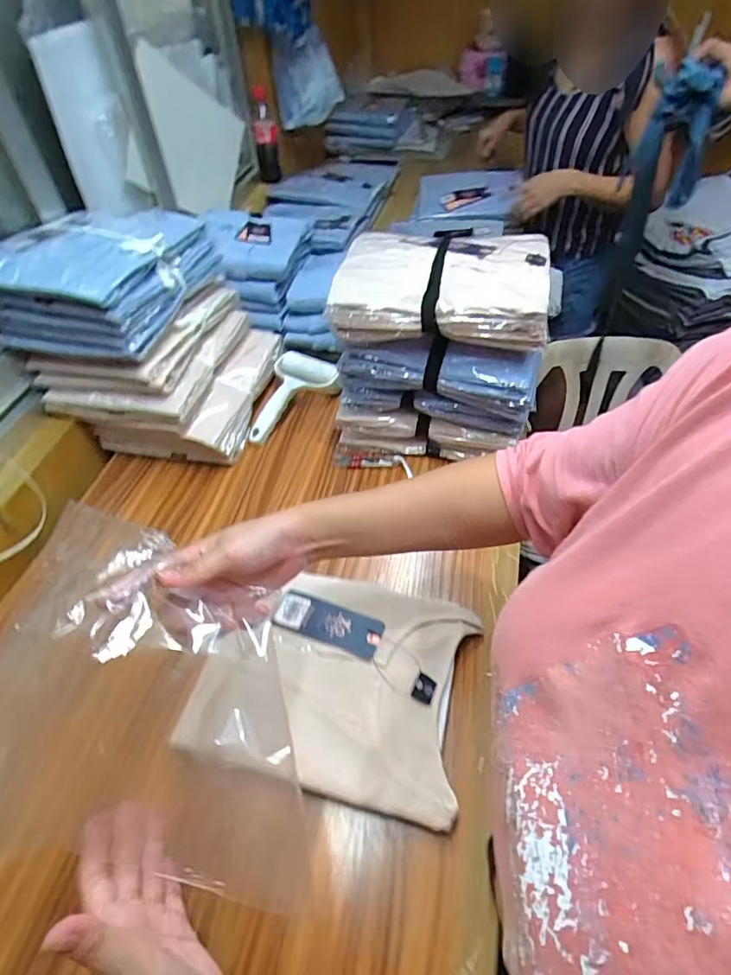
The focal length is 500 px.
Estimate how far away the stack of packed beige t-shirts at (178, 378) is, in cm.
77.3
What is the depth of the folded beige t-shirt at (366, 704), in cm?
52.0
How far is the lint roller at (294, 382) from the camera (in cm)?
80.2
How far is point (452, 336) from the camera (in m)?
0.598
